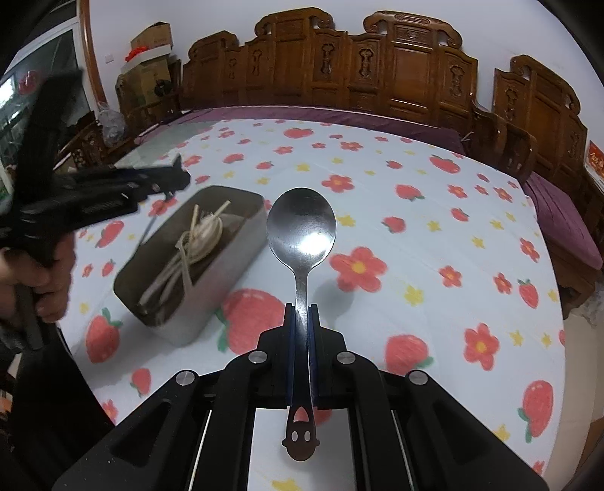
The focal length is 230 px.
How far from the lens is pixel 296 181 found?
0.406 meters

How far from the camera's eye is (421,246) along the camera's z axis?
0.951 feet

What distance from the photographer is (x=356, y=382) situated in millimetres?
67

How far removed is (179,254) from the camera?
30.9 centimetres

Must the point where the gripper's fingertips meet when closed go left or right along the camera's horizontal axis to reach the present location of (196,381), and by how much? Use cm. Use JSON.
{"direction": "left", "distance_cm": 3.6}

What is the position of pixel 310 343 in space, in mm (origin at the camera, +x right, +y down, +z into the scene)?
(4, 37, 92)

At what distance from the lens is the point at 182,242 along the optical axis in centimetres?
28.1

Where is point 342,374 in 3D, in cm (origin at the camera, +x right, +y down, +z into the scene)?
(1.5, 4.3, 7.5)

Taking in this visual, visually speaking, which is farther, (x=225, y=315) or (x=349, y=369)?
(x=225, y=315)

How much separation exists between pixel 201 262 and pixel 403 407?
284 mm

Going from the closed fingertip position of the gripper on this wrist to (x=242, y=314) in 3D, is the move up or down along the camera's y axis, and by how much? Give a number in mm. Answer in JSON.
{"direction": "down", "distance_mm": 29}

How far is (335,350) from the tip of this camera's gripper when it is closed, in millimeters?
42

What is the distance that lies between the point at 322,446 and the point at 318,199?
204mm

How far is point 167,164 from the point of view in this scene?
541 millimetres

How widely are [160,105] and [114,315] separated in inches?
76.21

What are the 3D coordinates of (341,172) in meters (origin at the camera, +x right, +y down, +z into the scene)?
(0.078, -0.155, 0.418)

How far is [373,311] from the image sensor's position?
237 millimetres

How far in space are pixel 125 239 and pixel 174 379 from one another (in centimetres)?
41.3

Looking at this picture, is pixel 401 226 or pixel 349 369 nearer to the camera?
pixel 349 369

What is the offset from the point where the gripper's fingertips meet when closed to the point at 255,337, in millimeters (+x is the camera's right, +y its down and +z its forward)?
(-48, 49, 99)

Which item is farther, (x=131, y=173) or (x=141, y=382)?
(x=141, y=382)

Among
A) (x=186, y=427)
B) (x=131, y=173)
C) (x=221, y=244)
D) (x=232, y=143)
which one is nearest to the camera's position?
(x=186, y=427)

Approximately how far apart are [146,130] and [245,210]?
1709 millimetres

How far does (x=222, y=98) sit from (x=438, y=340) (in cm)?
185.8

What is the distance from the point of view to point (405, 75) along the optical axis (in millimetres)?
834

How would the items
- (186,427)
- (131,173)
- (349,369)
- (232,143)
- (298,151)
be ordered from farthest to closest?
(232,143), (298,151), (131,173), (349,369), (186,427)

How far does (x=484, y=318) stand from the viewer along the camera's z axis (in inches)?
8.28
